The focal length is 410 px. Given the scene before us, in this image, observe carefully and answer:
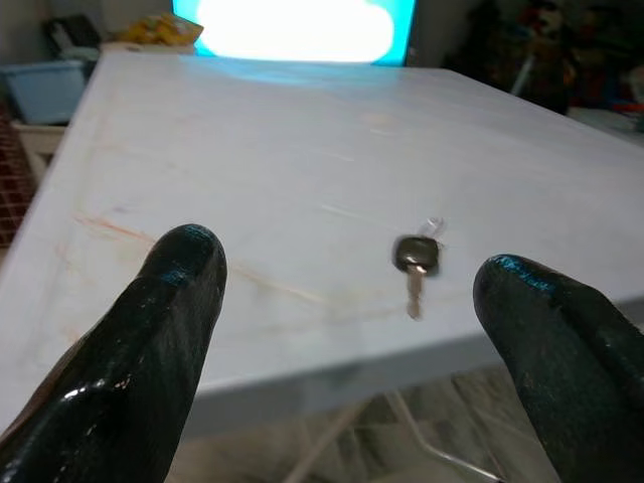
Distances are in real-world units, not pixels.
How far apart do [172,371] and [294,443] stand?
2.903ft

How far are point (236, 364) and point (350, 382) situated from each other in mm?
62

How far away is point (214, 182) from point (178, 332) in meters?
0.30

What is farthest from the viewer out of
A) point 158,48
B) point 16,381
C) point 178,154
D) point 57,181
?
point 158,48

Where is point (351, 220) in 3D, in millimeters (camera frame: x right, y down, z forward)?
(21, -17, 332)

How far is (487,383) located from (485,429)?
13.1 cm

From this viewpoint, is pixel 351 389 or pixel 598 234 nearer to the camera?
pixel 351 389

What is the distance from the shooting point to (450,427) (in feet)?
3.07

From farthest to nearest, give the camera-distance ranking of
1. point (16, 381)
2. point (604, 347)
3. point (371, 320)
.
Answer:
1. point (371, 320)
2. point (16, 381)
3. point (604, 347)

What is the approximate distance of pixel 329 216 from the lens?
1.093 ft

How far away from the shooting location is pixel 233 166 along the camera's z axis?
391 mm

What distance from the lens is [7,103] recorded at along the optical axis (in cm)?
107.2

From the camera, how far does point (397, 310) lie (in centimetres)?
25.2

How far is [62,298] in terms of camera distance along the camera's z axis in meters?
0.23

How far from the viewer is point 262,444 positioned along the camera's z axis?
85.1cm

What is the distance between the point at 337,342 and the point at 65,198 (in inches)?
9.53

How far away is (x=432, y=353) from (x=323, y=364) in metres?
0.07

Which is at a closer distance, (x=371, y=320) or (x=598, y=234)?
(x=371, y=320)

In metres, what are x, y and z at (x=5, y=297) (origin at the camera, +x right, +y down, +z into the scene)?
(-0.181, 0.031, 0.229)

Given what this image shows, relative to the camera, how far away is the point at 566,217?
0.38 m

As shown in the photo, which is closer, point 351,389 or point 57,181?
point 351,389

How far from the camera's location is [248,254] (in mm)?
281

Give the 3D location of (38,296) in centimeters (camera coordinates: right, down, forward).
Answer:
(-16.4, 3.1, 23.1)
